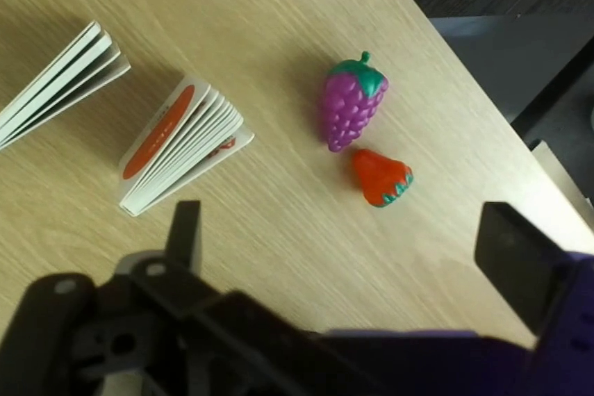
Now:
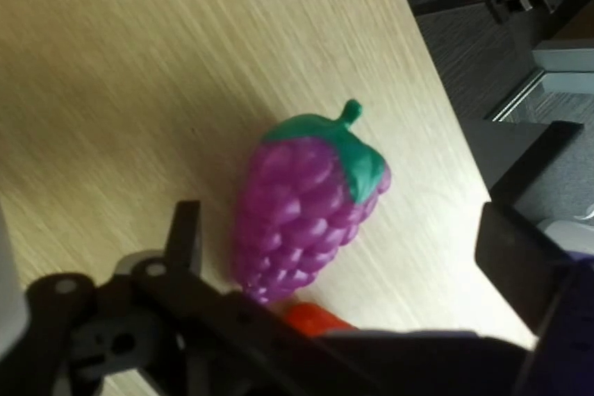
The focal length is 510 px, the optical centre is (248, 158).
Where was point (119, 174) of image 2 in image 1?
[268, 98]
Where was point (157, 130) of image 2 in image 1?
[281, 77]
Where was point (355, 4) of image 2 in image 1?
out of view
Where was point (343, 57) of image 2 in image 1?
[368, 25]
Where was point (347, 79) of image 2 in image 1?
[372, 36]
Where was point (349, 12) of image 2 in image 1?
[368, 2]
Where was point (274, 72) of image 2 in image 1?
[332, 40]
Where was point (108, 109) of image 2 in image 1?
[260, 71]
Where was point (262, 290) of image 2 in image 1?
[336, 141]
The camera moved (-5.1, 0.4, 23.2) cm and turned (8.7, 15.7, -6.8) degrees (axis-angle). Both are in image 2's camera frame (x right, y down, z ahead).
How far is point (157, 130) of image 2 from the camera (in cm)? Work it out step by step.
In image 1: (281, 77)
Lens distortion: small
Without the rotation = (281, 77) rotated by (-8.7, -15.7, 6.8) degrees = (145, 151)
Parallax in y = 151 - 130 = 21 px
Pixels from centre = 151 - 158 = -7 px
Depth = (focal length * move down - pixels from centre * move ahead) / parallax = (510 * 0.4 - (-7) * 23.2) / 21 = (204 - (-162.4)) / 21 = 366.4 / 21 = 17.4 cm
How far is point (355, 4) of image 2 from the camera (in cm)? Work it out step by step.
In image 1: out of view, so can't triangulate
Depth: about 21.1 cm
